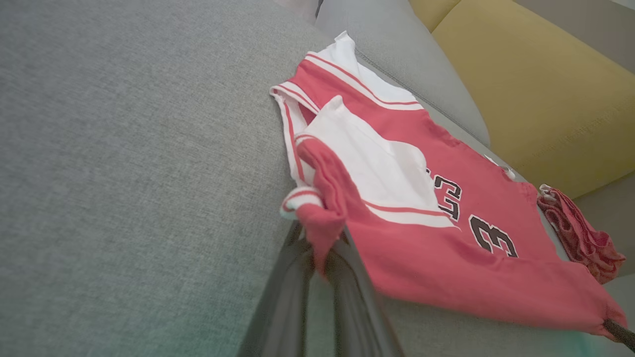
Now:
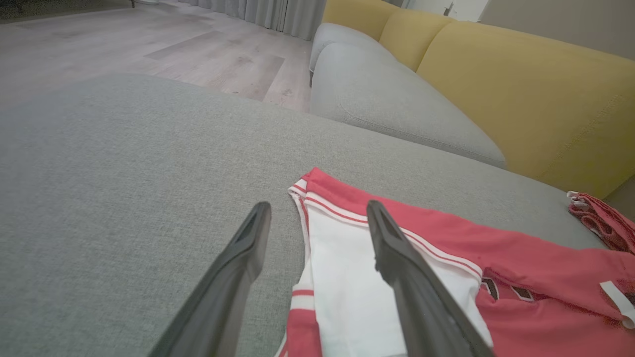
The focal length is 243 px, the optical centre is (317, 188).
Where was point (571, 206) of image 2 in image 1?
[540, 198]
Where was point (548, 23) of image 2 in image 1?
[574, 22]
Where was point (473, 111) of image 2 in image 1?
[474, 90]
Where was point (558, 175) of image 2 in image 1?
[531, 171]
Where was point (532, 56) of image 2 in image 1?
[550, 47]
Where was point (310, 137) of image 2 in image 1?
[312, 45]
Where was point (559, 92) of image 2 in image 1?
[564, 91]
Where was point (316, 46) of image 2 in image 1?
out of view
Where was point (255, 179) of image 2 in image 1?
[237, 63]
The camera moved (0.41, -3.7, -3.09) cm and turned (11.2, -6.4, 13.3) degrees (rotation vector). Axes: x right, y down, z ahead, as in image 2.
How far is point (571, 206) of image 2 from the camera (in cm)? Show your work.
Match in image 1: (540, 198)
Lens distortion: too large to triangulate
Depth by eye ~ 41.4 cm
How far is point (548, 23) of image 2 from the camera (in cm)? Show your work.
Match in image 1: (574, 22)
Lens distortion: too large to triangulate
Depth by eye ~ 103.4 cm
